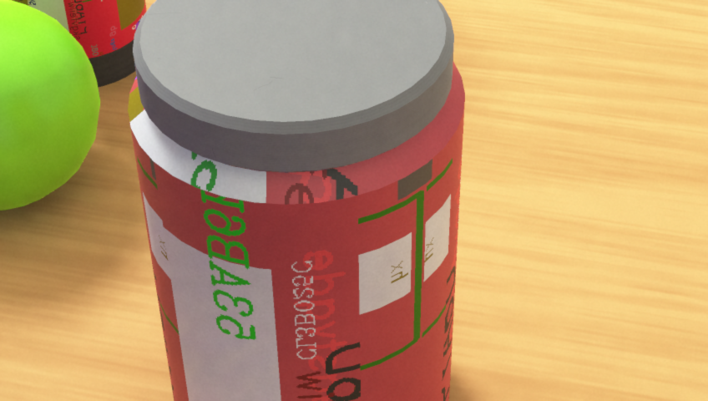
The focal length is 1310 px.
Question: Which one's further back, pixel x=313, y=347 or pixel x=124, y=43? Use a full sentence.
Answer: Of pixel x=313, y=347 and pixel x=124, y=43, the more distant from the viewpoint is pixel x=124, y=43.

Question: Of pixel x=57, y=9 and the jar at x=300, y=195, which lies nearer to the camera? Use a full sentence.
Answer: Between the jar at x=300, y=195 and pixel x=57, y=9, the nearer to the camera turns out to be the jar at x=300, y=195.

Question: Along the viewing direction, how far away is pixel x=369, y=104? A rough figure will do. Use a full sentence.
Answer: The camera sees pixel x=369, y=104 at a depth of 30 cm.

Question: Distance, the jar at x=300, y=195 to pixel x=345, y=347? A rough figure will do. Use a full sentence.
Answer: The jar at x=300, y=195 and pixel x=345, y=347 sit about 5 cm from each other.

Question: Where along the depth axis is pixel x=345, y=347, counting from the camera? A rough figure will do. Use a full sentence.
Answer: Along the camera's viewing axis, pixel x=345, y=347 is 34 cm out.

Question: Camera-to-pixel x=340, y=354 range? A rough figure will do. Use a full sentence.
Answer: The estimated depth of pixel x=340, y=354 from the camera is 34 cm.

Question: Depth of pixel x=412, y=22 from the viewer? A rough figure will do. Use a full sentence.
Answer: Along the camera's viewing axis, pixel x=412, y=22 is 33 cm out.

